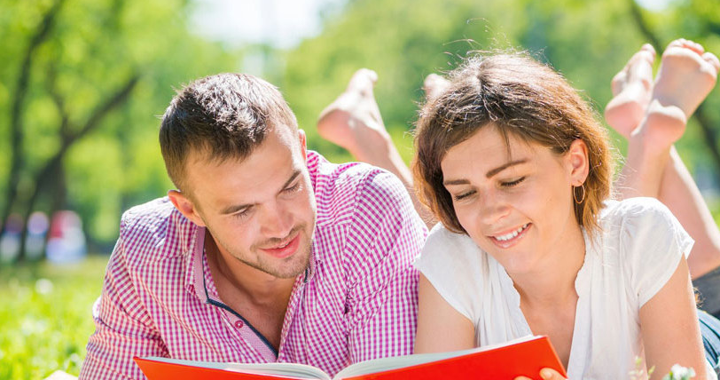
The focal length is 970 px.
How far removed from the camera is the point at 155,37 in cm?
2207

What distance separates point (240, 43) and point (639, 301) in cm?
2700

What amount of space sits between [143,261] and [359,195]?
2.20 feet

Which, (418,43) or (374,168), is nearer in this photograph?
(374,168)

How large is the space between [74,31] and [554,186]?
660 inches

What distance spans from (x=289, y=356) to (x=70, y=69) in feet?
59.8

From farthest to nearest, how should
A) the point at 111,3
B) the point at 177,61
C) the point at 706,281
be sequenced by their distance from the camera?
1. the point at 177,61
2. the point at 111,3
3. the point at 706,281

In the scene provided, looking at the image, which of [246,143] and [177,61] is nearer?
[246,143]

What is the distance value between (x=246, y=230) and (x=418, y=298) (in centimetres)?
56

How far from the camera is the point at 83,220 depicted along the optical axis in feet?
122

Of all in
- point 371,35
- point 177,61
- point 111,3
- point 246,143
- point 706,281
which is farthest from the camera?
point 371,35

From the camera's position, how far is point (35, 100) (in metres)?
21.7

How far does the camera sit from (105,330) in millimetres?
2921

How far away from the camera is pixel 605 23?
777 inches

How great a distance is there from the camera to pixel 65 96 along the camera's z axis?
20914 mm

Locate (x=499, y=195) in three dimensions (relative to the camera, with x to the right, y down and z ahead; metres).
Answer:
(0.37, 0.02, 2.58)

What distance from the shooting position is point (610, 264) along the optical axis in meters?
2.77

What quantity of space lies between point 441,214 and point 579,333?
53cm

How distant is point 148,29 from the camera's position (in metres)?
21.3

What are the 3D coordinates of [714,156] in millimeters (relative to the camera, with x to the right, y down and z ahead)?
(5905, -554, 16207)

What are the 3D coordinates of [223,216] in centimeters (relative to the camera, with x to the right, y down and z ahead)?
(-38, 7, 271)

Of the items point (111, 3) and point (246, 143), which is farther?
point (111, 3)

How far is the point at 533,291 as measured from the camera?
2892mm
